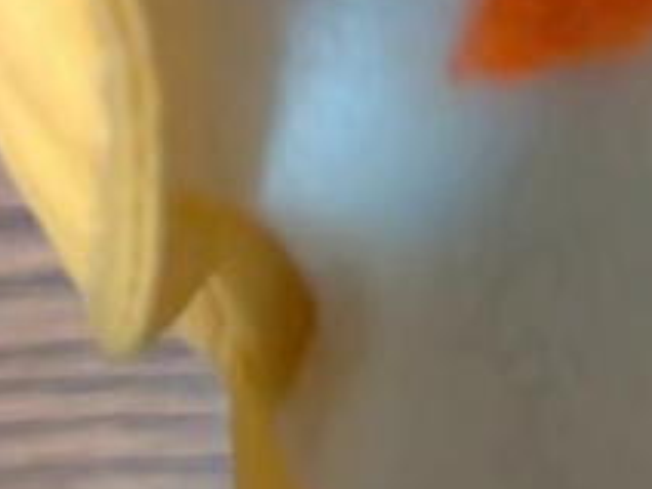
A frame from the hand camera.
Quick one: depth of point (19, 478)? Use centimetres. Point (19, 478) sits about 13.8 cm away.
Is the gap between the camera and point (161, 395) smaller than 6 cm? No.
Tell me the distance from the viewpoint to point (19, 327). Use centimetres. Its depth is about 12.4 cm.
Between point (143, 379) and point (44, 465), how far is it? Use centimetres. Approximately 2.1 cm.
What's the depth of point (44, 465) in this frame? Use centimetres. Somewhere near 13.6 cm.
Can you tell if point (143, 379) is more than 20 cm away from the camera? No.
